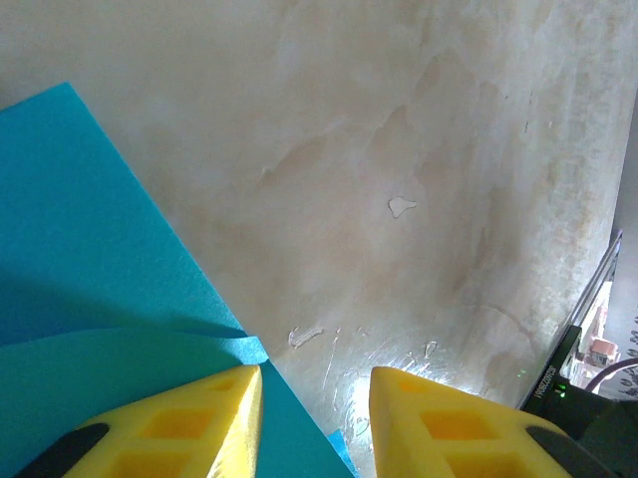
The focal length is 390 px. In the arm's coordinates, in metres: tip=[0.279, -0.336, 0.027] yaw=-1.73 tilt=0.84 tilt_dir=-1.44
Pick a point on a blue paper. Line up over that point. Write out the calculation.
Blue paper: pixel (94, 259)
Going straight down, the gripper lands at: (279, 365)
Error right in the image: about -0.042 m
Error up in the image: about 0.038 m
Image right, in the arm's axes = (cos(yaw), sin(yaw)) = (cos(-1.73), sin(-1.73)) = (-0.159, -0.987)
Image up, in the arm's axes = (-sin(yaw), cos(yaw)) = (0.987, -0.159)
Move = error right * image right + error up * image up = -0.042 * (-0.159, -0.987) + 0.038 * (0.987, -0.159) = (0.044, 0.035) m
New position = tip + move = (0.279, -0.336) + (0.044, 0.035) = (0.323, -0.301) m
Length of the move = sqrt(0.044^2 + 0.035^2) = 0.056 m
Already lined up (within 0.02 m)? 0.056 >= 0.02, so no
